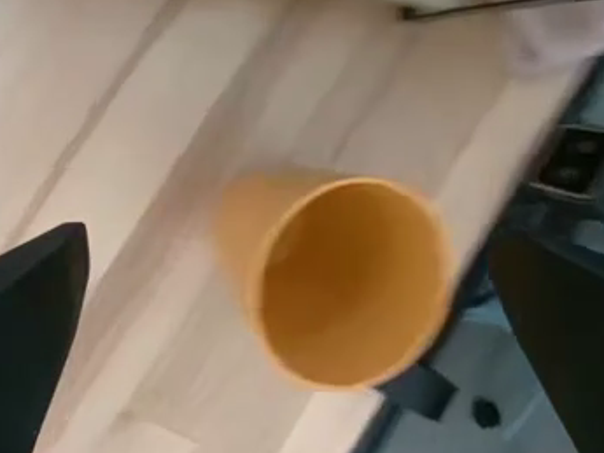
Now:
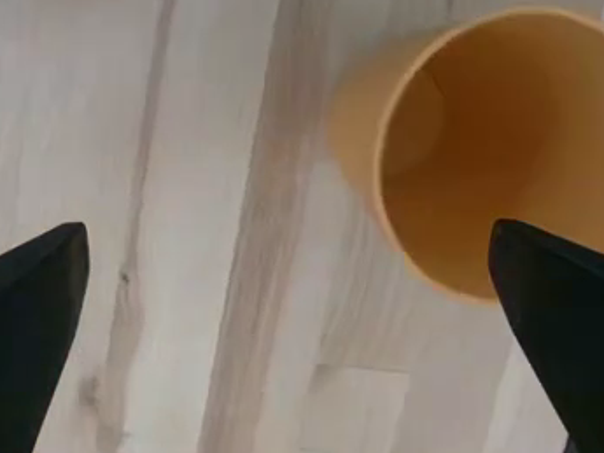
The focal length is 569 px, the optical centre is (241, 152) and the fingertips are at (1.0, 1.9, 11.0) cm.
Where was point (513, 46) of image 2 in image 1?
[375, 206]
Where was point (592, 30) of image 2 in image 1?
[423, 216]
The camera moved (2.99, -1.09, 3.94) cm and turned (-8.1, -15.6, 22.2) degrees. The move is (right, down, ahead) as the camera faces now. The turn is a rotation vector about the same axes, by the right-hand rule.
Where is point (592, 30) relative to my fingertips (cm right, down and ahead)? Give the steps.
Match in image 1: (423, 216)
Lens distortion: small, but the shift is too small to rely on once the turn is undone
Estimated depth ≈ 13.9 cm
Right of the camera = (x − centre x) × depth / focal length = (592 − 241) × 13.9 / 569 = 8.6 cm
Down from the camera = (y − centre y) × depth / focal length = (30 − 152) × 13.9 / 569 = -3.0 cm
From the fingertips = (right, down, depth) − fingertips = (8.6, -3.0, 13.9) − (1.0, 1.9, 11.0) = (7.6, -4.9, 2.9) cm
Between the fingers? no
